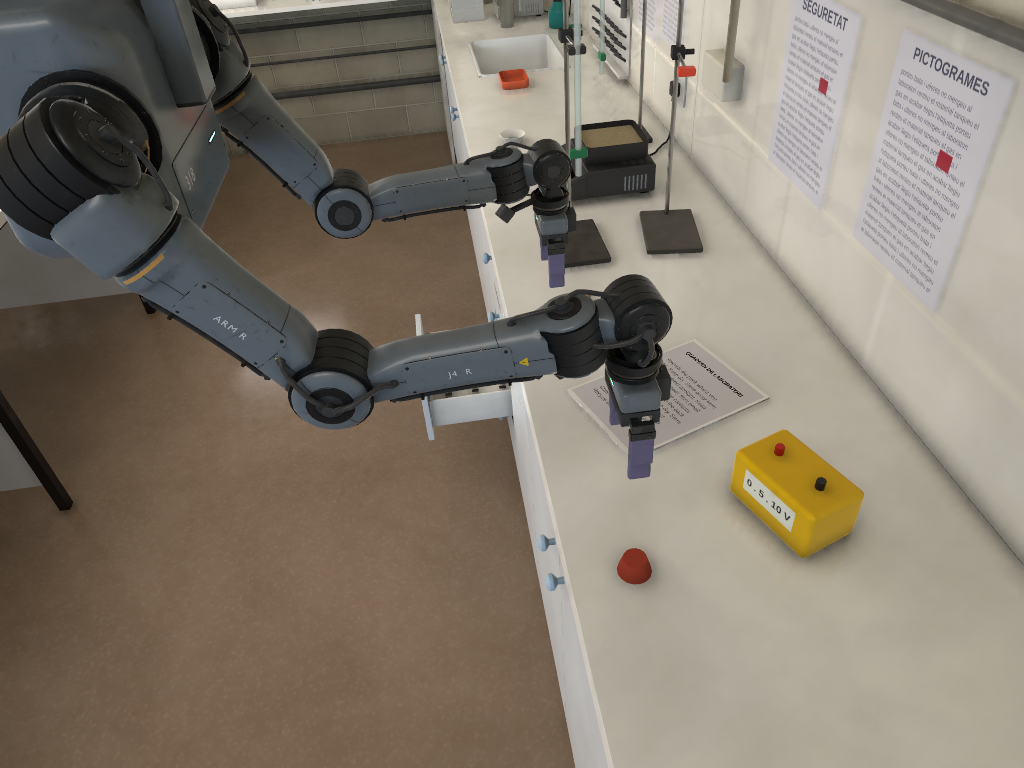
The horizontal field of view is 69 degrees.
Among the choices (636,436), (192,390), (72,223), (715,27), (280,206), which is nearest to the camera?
(72,223)

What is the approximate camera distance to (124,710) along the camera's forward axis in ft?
6.563

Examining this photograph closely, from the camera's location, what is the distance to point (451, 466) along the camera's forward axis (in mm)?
2627

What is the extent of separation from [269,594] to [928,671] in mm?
1851

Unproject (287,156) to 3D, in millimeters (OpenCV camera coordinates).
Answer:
(-355, -360, 1181)

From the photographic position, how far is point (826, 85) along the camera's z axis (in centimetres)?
136.8

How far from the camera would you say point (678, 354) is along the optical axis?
1.440 metres

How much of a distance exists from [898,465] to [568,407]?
545 millimetres

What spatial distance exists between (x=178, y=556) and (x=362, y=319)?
4.466 ft

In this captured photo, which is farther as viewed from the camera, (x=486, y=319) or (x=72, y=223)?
(x=486, y=319)

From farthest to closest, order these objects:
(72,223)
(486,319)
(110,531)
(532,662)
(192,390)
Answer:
1. (486,319)
2. (192,390)
3. (110,531)
4. (532,662)
5. (72,223)

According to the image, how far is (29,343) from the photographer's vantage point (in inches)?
134.46

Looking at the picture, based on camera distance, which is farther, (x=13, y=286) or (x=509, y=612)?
(x=13, y=286)

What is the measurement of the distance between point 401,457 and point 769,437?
174.7 cm

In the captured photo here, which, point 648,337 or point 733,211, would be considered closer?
point 648,337

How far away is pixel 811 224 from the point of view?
1.497 meters

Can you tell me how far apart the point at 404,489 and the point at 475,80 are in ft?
5.095

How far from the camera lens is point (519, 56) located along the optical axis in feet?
10.794

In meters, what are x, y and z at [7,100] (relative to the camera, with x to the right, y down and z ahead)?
(-0.493, -0.277, 0.729)

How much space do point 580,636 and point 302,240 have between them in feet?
11.256

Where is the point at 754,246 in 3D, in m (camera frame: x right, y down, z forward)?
(0.567, -0.321, 1.744)

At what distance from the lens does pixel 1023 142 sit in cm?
93.2

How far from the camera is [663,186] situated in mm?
2020
